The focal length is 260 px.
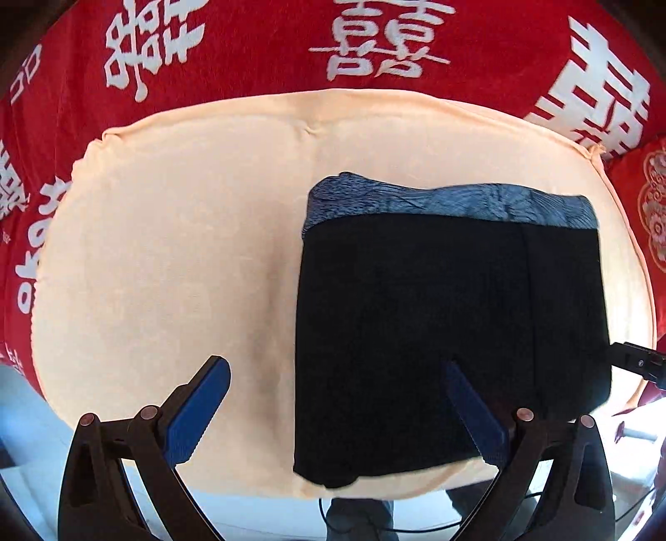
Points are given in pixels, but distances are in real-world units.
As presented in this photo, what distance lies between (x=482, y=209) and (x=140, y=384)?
1.095 feet

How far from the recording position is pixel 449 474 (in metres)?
0.184

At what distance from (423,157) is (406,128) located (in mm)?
51

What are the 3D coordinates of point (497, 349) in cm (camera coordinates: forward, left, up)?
(13.0, -9.9, -4.1)

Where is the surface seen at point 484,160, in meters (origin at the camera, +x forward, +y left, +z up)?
(0.254, -0.187, 0.153)

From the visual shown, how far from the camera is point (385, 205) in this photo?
0.486ft

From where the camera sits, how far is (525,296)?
0.134 metres

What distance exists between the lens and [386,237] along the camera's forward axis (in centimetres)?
14.6

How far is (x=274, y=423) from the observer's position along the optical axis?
19.9 cm

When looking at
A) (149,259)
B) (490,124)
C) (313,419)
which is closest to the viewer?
(313,419)

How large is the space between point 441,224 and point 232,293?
0.595 ft

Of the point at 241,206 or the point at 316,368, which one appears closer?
the point at 316,368

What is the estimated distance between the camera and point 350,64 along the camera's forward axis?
0.221m

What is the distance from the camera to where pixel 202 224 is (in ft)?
0.774

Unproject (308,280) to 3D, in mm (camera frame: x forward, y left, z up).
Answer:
(157, 16, 2)

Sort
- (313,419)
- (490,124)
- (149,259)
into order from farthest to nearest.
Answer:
1. (490,124)
2. (149,259)
3. (313,419)

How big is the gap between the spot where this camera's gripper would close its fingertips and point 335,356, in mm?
11

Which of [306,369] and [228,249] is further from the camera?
[228,249]

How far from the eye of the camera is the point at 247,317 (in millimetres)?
217

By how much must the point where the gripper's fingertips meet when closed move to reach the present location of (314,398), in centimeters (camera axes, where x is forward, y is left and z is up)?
(0.8, 1.1, -3.3)

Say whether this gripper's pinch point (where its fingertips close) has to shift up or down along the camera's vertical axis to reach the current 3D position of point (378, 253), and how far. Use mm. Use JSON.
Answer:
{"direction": "up", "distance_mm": 52}

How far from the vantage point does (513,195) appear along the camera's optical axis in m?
0.150

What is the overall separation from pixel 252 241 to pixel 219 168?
0.366 ft

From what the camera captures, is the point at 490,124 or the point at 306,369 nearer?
the point at 306,369

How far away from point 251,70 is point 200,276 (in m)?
0.276

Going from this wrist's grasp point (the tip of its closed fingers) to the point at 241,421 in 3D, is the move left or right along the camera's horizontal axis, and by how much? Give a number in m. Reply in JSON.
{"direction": "left", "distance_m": 0.083}

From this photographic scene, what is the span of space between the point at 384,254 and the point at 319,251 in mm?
39
